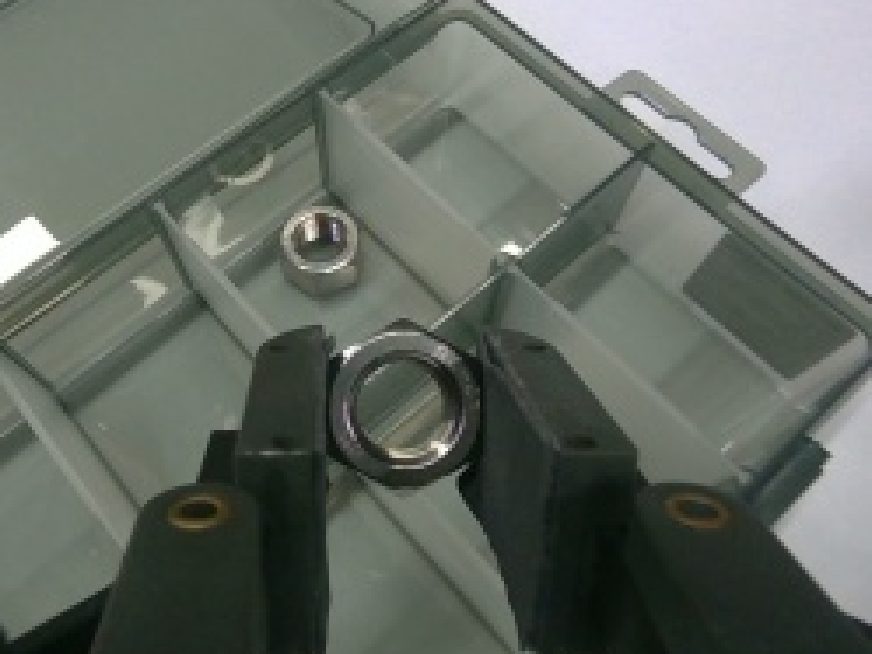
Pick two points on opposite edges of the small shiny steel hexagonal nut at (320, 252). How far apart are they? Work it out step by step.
True size: about 2.3 cm
Edge pixels: (320, 208), (320, 295)
Size in pixels = 295 - 208 = 87 px
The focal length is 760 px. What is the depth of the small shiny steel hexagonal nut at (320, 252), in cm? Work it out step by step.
Depth = focal length * true size / size in pixels = 760 * 2.3 / 87 = 20.1 cm
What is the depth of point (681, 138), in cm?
18.8
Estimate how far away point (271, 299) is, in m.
0.206
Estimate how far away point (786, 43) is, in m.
0.233
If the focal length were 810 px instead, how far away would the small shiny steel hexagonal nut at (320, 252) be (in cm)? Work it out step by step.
Depth = focal length * true size / size in pixels = 810 * 2.3 / 87 = 21.4 cm
